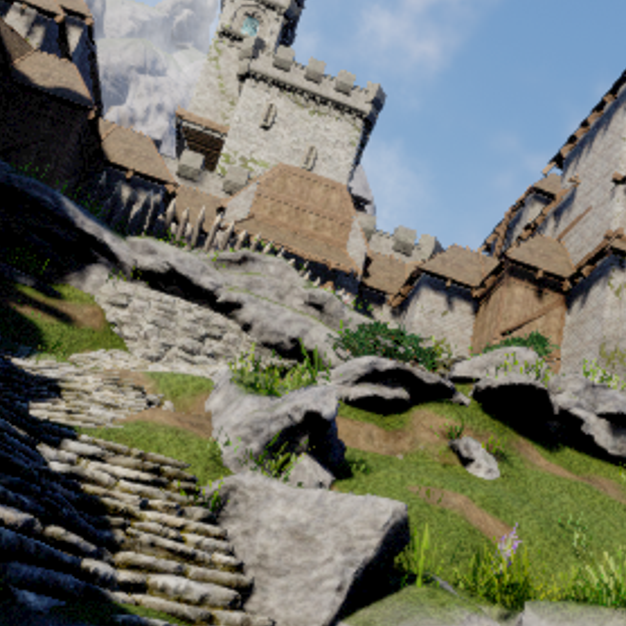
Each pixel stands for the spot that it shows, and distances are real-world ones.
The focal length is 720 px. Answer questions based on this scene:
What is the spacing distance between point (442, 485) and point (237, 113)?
51619 millimetres

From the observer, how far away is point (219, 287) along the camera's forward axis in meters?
22.2

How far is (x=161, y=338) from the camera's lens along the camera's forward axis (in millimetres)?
20744

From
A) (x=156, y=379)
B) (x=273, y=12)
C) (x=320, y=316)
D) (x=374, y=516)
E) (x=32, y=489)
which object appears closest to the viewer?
(x=32, y=489)

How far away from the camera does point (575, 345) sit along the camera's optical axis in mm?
29196

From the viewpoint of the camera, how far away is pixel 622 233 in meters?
28.9

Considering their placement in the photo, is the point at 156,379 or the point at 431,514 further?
the point at 156,379

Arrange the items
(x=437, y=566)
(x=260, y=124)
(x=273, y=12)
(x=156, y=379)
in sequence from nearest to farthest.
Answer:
(x=437, y=566)
(x=156, y=379)
(x=260, y=124)
(x=273, y=12)

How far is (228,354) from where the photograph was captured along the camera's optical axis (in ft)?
69.8

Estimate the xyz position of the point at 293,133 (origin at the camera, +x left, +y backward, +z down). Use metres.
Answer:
(1.22, -60.12, -13.38)

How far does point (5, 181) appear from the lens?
67.3 ft

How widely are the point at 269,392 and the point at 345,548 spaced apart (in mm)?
4939

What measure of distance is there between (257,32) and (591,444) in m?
57.5

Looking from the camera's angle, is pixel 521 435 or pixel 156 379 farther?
pixel 521 435

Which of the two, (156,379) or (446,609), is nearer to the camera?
(446,609)

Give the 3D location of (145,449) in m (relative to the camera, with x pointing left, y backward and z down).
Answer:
(2.29, -9.96, 1.93)

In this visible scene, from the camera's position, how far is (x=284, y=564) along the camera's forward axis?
299 inches

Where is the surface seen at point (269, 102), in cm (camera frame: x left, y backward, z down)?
(312, -6054, -1574)

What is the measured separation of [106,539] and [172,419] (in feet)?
13.5

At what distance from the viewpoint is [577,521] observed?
12.2 metres

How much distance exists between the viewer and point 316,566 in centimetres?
733

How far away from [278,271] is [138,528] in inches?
645

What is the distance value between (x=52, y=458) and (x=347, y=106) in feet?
186
